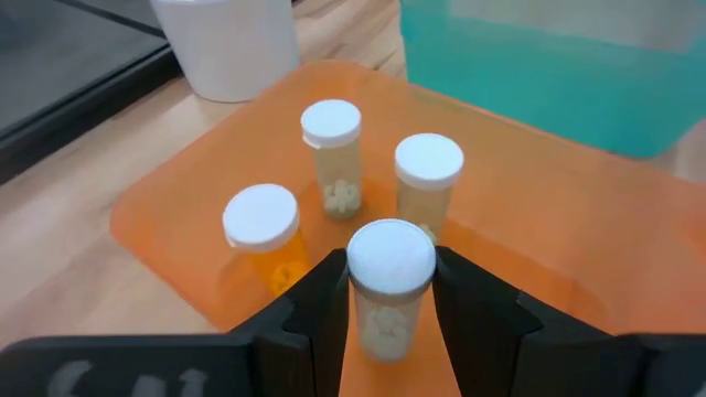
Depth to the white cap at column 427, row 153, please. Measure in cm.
approximately 13.9 centimetres
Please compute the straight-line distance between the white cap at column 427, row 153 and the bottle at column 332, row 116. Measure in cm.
approximately 4.6 centimetres
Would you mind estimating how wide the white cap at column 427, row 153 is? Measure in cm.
approximately 2.6 centimetres
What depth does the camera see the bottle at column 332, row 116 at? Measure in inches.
approximately 6.2 inches
